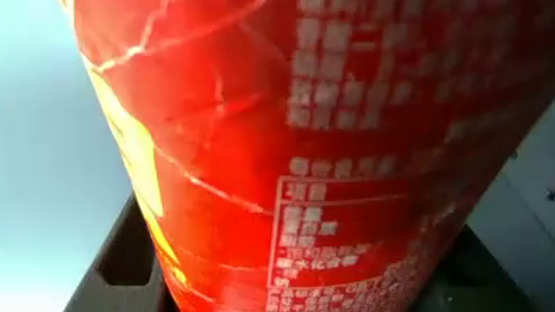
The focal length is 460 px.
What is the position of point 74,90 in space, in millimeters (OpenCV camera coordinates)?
(-145, -47, 322)

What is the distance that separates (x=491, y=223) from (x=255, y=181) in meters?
0.190

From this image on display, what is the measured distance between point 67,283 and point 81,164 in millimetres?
79

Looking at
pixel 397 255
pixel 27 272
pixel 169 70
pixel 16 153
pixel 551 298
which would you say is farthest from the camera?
pixel 16 153

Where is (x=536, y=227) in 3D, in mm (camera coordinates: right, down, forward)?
(107, 30, 197)

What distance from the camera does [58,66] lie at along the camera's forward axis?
0.343 metres

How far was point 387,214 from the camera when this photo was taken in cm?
5.7

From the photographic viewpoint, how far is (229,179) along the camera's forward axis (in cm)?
5.2

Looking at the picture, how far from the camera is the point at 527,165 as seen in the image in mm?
189

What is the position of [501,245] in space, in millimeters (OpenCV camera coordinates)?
(99, 40, 209)

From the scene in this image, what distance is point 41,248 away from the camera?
0.240 meters

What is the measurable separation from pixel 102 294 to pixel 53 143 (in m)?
0.239

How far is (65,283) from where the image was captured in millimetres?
226

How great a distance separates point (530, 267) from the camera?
0.199m

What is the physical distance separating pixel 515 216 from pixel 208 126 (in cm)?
19.2

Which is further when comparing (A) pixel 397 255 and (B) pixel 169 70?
(A) pixel 397 255

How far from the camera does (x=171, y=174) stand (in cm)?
5.4

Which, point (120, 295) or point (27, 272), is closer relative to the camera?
point (120, 295)

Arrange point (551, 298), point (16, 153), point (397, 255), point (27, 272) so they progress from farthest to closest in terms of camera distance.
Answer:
1. point (16, 153)
2. point (27, 272)
3. point (551, 298)
4. point (397, 255)

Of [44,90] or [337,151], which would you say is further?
[44,90]

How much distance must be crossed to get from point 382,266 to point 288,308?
0.65 inches

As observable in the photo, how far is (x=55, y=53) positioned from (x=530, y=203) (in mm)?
335

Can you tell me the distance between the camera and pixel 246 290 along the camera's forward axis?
69mm
